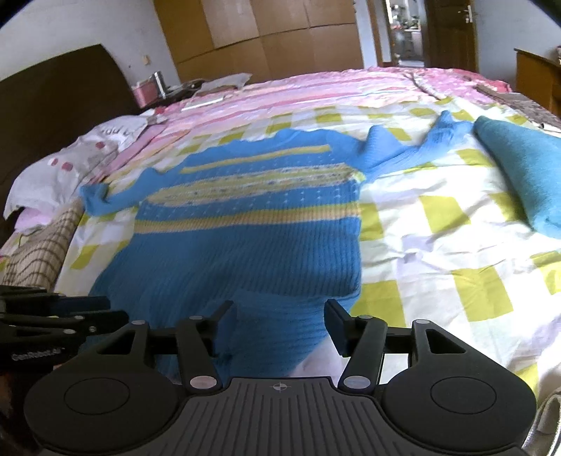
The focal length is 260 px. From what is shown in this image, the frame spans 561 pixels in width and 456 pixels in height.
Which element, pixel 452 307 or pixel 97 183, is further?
pixel 97 183

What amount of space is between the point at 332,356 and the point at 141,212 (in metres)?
0.357

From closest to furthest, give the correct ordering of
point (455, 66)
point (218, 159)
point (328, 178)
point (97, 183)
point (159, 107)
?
point (328, 178) → point (218, 159) → point (97, 183) → point (159, 107) → point (455, 66)

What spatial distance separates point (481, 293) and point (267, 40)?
2.419 metres

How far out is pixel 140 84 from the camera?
1265mm

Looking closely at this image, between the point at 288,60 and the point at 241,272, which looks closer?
the point at 241,272

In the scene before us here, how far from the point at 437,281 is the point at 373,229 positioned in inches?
3.64

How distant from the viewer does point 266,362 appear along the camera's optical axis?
0.180m

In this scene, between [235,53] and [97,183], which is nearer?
[97,183]

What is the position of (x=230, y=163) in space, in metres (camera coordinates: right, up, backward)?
(-0.091, 0.140, -0.448)

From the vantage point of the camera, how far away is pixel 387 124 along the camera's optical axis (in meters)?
0.456

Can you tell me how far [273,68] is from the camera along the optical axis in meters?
1.965

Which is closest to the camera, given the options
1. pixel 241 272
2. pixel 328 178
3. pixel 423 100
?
pixel 241 272

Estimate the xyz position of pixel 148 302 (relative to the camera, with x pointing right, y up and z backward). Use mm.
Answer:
(-147, -66, -258)

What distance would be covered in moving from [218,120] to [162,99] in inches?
37.90

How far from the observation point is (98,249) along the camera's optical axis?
377 millimetres

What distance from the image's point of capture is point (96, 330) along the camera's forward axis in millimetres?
128

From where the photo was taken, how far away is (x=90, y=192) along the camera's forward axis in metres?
0.522

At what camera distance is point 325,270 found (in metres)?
0.236

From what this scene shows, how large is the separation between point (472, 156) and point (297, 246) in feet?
1.077

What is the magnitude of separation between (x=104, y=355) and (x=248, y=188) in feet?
1.082

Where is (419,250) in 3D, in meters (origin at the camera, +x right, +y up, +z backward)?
(0.139, -0.008, -0.238)

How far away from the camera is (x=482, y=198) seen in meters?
0.263
